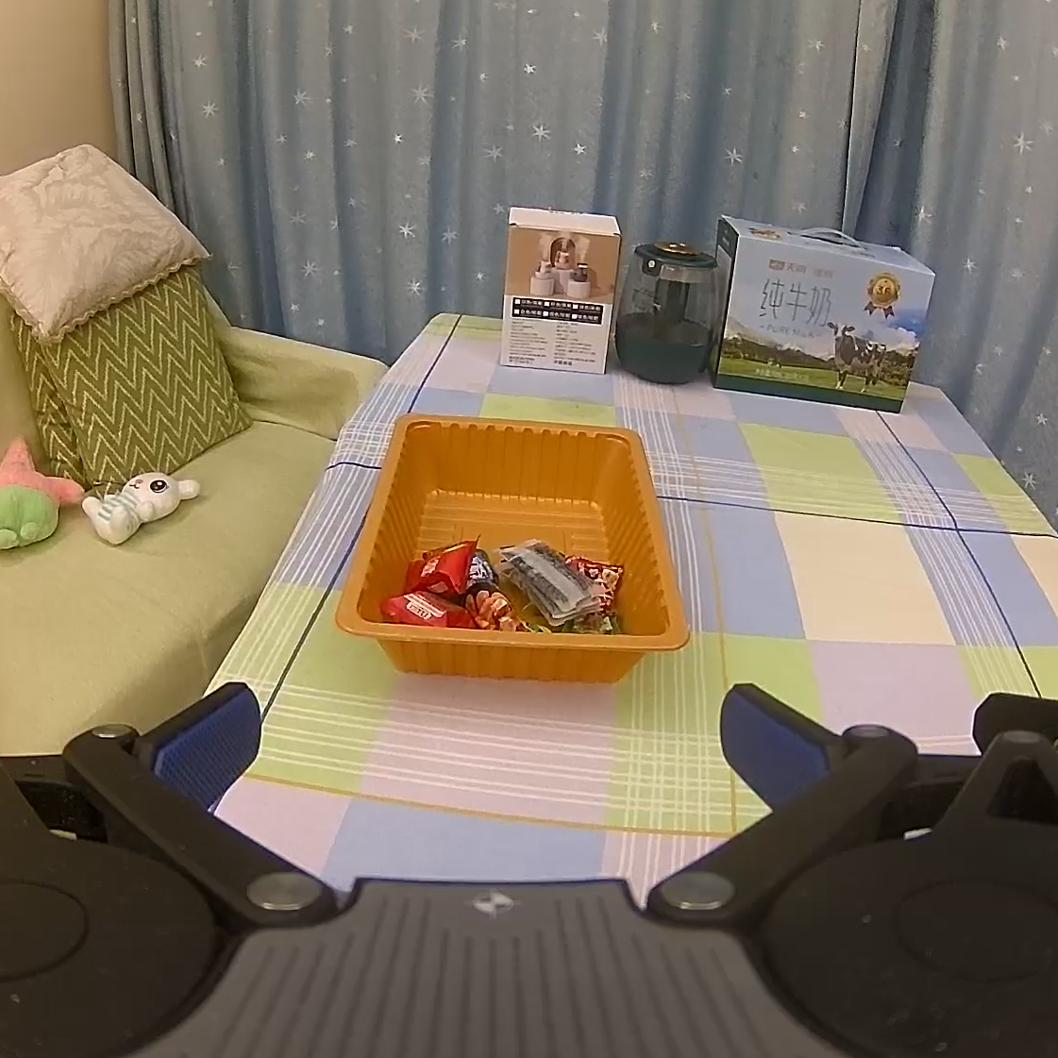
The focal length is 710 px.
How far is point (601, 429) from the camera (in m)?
0.624
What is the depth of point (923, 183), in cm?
80.0
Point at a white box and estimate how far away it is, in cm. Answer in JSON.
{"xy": [559, 259], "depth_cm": 79.9}
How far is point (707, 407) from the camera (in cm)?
81.6
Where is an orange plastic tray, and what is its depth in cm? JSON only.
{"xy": [491, 480], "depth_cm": 63.9}
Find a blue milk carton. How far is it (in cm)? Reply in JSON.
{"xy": [827, 314], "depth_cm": 78.8}
